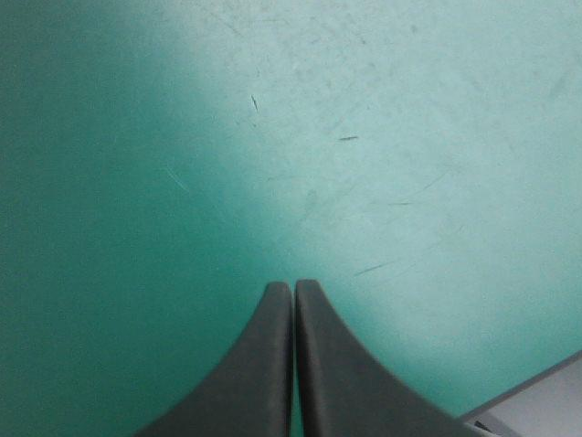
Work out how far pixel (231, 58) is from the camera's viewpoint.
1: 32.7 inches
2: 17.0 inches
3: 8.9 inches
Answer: 3
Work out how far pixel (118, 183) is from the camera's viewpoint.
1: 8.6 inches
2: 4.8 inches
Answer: 1
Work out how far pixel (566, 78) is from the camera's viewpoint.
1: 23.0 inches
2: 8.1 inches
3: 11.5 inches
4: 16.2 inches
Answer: 2
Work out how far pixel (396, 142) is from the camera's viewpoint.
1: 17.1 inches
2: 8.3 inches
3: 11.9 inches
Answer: 2
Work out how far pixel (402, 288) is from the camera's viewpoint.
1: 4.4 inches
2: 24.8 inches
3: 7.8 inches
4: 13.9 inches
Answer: 3
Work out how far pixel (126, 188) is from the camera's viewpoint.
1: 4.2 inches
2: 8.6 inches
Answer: 2
